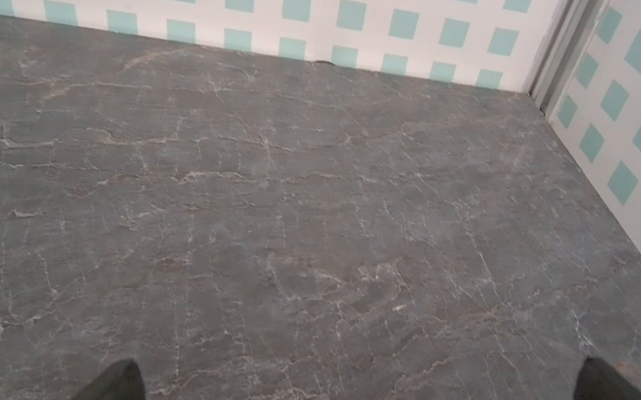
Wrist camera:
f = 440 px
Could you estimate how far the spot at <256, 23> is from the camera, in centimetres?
Somewhere near 48.0 centimetres.
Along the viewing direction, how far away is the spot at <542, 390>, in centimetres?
23.9 centimetres.
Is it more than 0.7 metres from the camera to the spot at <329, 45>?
no
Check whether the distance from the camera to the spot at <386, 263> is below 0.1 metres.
no
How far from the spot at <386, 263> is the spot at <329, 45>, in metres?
Around 0.293 metres, point to point.
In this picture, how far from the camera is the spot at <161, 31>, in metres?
I'd say 0.487 metres.
